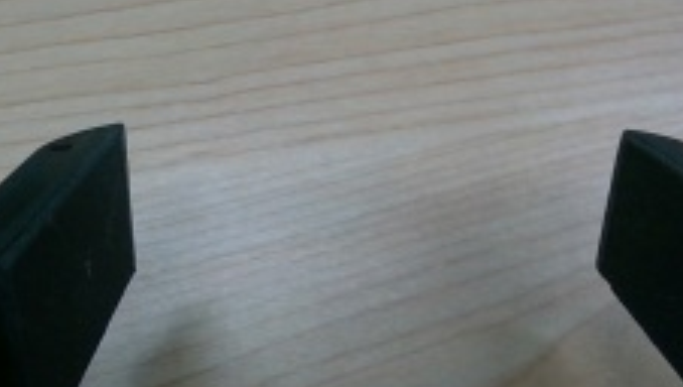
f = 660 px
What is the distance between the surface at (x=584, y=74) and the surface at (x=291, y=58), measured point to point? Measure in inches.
2.5 in
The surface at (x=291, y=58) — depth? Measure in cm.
14.5 cm
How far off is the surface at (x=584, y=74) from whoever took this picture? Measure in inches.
5.7 in
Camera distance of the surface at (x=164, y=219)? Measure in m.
0.125 m
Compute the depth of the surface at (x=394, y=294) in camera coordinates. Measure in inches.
4.7 in
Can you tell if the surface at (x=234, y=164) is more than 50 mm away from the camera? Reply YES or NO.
YES
